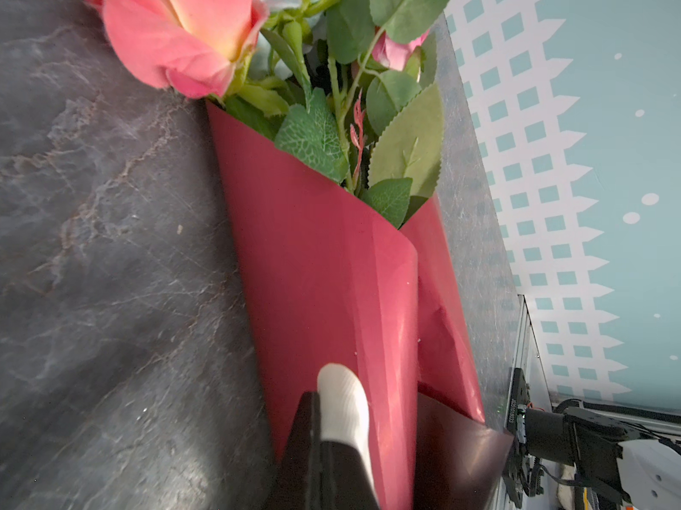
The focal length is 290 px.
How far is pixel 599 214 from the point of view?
578mm

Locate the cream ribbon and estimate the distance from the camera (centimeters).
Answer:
(342,398), 8.2 centimeters

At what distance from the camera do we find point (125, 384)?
0.337 feet

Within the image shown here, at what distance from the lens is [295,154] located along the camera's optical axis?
119mm

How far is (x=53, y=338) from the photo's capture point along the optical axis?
8.9 cm

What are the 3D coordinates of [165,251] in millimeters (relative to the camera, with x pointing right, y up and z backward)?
(-75, 2, -118)

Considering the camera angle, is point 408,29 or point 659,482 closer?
point 408,29

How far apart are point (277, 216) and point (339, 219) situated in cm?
2.8

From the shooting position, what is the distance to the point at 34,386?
3.33 inches

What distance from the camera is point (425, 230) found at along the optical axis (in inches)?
6.36

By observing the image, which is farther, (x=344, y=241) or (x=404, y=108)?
(x=404, y=108)

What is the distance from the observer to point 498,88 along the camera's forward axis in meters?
0.577

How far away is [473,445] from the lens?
0.156 m

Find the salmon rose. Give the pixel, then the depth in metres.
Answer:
[180, 39], 0.095 metres

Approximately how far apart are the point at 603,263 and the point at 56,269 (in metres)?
0.807

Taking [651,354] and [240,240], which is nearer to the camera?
[240,240]

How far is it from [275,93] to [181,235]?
0.078 m

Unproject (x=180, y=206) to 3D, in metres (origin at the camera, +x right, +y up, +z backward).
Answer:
(-0.073, 0.021, -0.125)

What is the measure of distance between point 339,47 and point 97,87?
0.112 m
